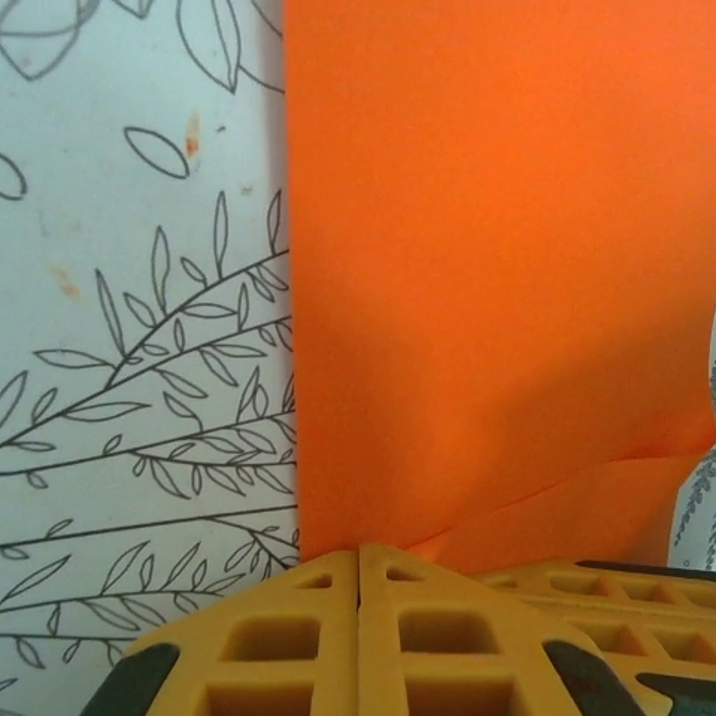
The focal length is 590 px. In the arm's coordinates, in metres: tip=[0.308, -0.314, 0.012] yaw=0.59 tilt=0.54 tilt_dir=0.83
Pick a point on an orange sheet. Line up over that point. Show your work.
Orange sheet: at (518, 172)
Spot straight below the gripper: (354, 571)
Gap right in the image ≈ 0.028 m
Gap up in the image ≈ 0.060 m
Image right, in the arm's axes = (cos(yaw), sin(yaw)) = (cos(0.59), sin(0.59)) = (0.831, 0.556)
Image up, in the arm's axes = (-sin(yaw), cos(yaw)) = (-0.556, 0.831)
Move = gap right × image right + gap up × image up = 0.028 × (0.831, 0.556) + 0.060 × (-0.556, 0.831) = (-0.010, 0.065) m
Goal = tip + move = (0.308, -0.314) + (-0.010, 0.065) = (0.298, -0.249) m
Length of the move = √((-0.010)² + 0.065²) = 0.066 m
Lined up before the move (within 0.02 m)? 0.066 ≥ 0.02, so no
